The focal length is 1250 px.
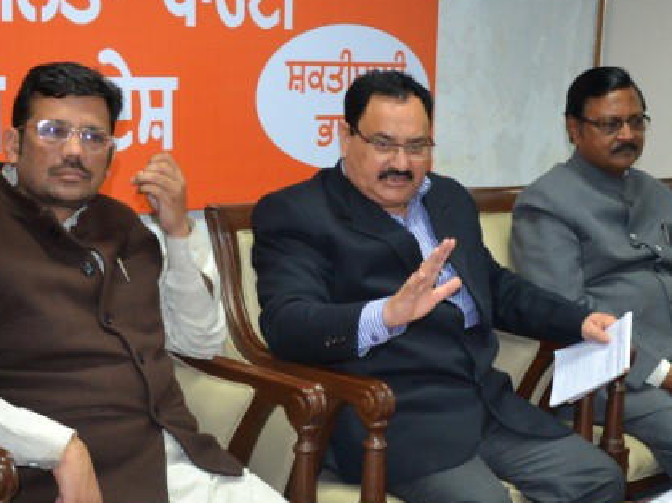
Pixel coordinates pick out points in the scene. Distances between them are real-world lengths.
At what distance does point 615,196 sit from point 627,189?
7 cm

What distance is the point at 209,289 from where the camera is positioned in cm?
256

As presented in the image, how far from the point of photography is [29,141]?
2269 mm

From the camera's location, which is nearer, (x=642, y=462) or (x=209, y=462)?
(x=209, y=462)

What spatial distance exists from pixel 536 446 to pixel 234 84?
4.42ft

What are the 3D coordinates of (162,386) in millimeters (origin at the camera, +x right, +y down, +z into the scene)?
(-326, 256, 2354)

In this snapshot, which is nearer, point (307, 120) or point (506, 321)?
point (506, 321)

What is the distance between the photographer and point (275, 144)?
11.7ft

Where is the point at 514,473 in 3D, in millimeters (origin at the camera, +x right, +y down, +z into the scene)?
(386, 481, 2689)

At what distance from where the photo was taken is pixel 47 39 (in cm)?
307

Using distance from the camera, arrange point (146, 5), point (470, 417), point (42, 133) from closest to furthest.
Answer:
point (42, 133), point (470, 417), point (146, 5)

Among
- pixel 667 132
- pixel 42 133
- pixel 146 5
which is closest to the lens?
pixel 42 133

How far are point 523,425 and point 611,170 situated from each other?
0.85m

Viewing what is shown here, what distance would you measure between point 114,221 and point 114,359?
0.95 ft

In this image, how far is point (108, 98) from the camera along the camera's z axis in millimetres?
2333

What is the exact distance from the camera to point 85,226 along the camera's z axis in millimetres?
2384

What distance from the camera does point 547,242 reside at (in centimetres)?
313

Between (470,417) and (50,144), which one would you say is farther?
(470,417)

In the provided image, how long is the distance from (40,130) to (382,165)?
2.53ft

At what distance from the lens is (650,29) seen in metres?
4.64

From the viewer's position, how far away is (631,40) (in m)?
4.56

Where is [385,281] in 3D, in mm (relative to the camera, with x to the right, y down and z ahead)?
(109, 65, 2732)

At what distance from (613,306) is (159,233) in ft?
3.85
